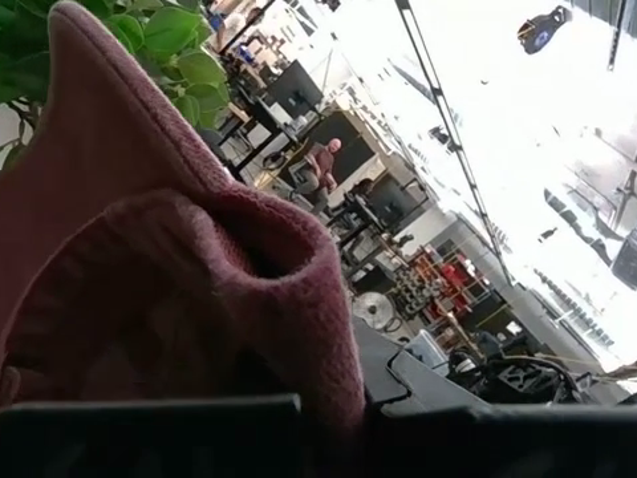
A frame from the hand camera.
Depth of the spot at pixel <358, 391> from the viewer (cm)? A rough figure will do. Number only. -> 7
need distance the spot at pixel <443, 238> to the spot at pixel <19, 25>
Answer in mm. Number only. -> 4701
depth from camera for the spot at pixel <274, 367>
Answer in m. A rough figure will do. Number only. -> 0.07
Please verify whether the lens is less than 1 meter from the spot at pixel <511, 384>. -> yes
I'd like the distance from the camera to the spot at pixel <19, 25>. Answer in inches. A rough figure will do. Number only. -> 8
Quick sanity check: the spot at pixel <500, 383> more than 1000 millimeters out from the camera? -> no
